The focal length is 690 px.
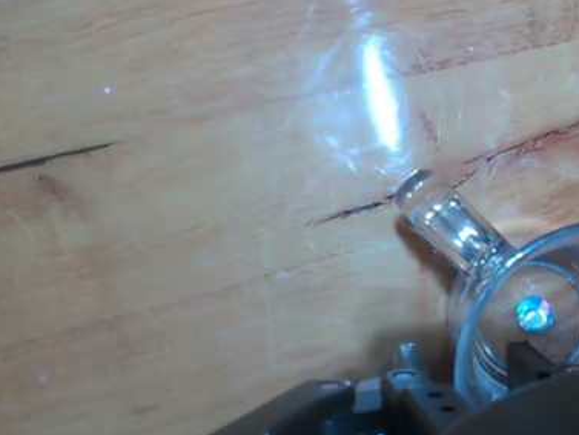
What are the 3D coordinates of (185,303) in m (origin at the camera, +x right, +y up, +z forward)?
(-0.050, -0.041, 0.339)

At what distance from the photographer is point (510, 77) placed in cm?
31.7

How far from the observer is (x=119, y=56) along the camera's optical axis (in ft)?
1.12

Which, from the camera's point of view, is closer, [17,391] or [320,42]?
[320,42]

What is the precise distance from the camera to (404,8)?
1.061 feet

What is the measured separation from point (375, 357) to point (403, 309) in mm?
26

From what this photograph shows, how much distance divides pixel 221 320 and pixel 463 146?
0.14 metres

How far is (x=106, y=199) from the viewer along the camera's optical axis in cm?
34.3

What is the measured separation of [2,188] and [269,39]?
0.486ft

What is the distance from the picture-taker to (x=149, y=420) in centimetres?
34.2

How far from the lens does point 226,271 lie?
0.34 meters

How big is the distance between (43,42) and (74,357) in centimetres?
15.3

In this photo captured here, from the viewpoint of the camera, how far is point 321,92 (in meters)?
0.33

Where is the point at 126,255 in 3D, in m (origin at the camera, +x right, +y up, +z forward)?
(-0.078, -0.018, 0.342)

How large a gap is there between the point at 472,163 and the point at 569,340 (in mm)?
91

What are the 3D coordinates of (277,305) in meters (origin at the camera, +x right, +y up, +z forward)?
(-0.006, -0.042, 0.333)

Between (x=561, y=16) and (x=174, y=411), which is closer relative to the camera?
(x=561, y=16)

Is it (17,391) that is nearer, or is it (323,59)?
(323,59)

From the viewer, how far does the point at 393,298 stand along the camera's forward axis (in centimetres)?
32.6

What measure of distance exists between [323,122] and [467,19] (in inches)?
3.28

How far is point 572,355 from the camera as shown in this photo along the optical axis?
0.991 feet
